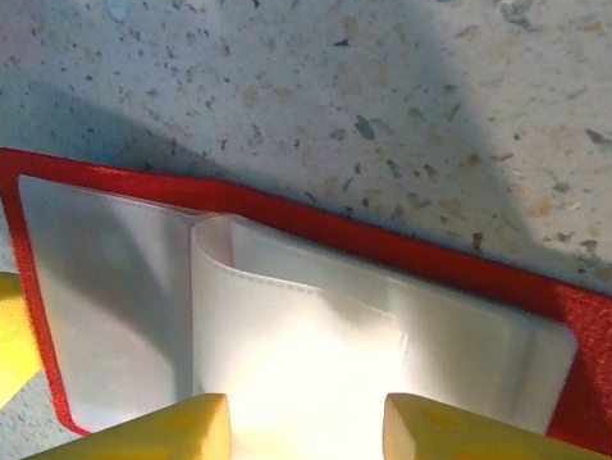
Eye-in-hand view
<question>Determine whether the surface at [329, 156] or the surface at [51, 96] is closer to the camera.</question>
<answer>surface at [329, 156]</answer>
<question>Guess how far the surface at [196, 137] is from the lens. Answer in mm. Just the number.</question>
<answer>121</answer>
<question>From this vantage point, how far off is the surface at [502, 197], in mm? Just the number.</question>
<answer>86</answer>
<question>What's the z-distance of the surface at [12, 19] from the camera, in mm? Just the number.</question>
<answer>148</answer>
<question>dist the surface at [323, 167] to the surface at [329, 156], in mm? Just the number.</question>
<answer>3</answer>
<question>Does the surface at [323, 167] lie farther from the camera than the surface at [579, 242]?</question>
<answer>Yes.</answer>
